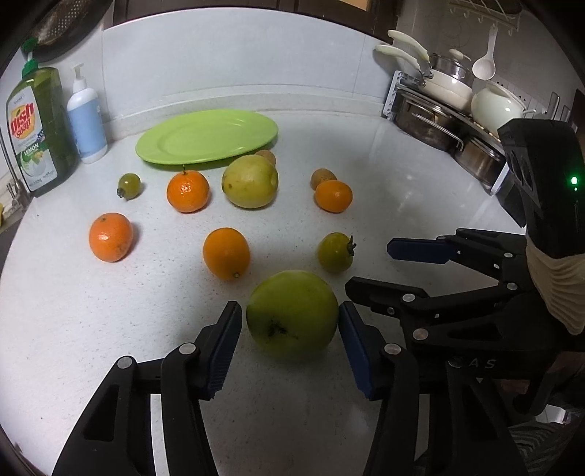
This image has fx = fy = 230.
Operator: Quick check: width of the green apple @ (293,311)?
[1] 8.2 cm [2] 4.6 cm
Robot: [2] 4.6 cm
